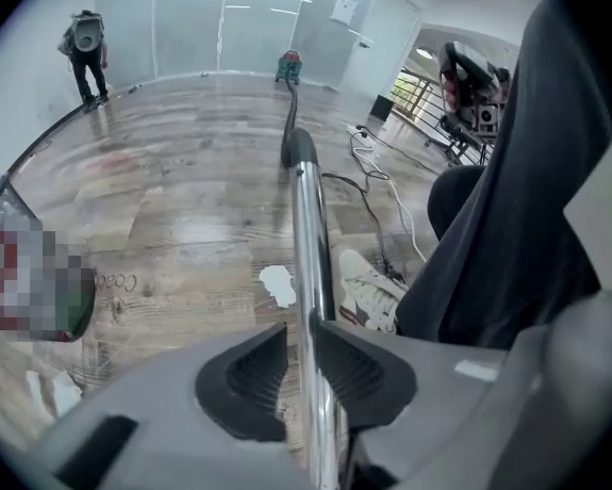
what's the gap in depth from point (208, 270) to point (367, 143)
52.5 cm.
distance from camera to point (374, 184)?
58.7 cm.
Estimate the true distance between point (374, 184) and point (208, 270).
62.2 cm.
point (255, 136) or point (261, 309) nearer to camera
Point (261, 309).
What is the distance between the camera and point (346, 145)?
73.2 cm.
